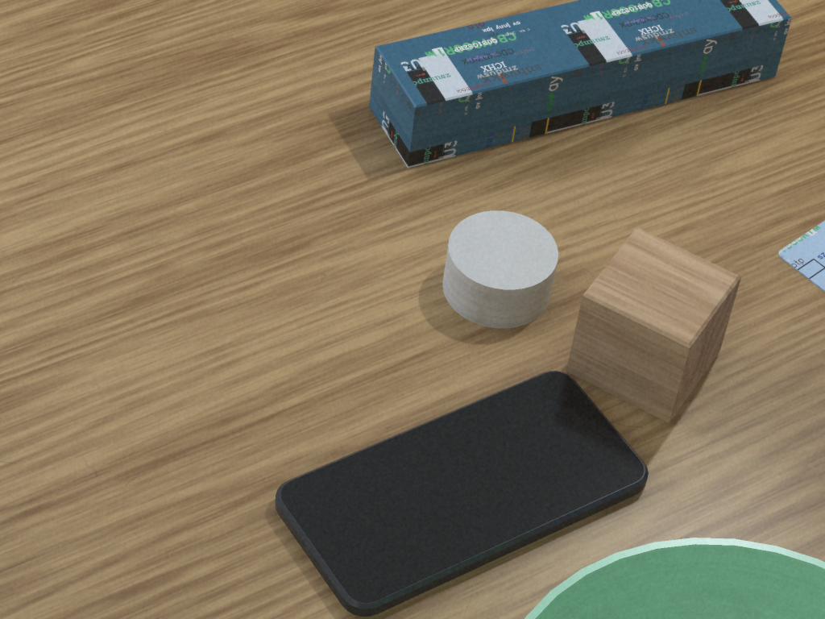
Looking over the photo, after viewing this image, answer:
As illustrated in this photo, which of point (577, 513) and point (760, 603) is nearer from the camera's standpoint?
point (760, 603)

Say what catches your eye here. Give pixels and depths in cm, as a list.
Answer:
- phone (458, 492): 88.5 cm
- cylinder (499, 269): 95.0 cm

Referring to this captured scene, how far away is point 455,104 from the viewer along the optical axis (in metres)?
1.005

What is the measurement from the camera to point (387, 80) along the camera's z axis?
1019 millimetres

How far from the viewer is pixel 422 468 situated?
892 millimetres

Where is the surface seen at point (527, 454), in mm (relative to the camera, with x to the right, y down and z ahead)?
(47, 60, 902)

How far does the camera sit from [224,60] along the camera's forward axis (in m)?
1.064

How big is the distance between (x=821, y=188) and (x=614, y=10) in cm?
13.0

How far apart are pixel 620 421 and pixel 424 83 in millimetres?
189

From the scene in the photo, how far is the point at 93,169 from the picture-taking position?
100.4cm

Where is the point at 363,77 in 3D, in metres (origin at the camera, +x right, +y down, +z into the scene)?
(-0.024, -0.112, 1.064)

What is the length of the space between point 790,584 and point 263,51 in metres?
0.402

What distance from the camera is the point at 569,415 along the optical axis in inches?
36.16

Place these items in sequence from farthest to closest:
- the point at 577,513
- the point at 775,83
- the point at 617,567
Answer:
the point at 775,83, the point at 577,513, the point at 617,567

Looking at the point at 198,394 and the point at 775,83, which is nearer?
the point at 198,394

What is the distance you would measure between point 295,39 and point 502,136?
12.0 centimetres

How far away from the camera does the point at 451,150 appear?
102.7 centimetres

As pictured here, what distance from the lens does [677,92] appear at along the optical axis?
3.504 feet
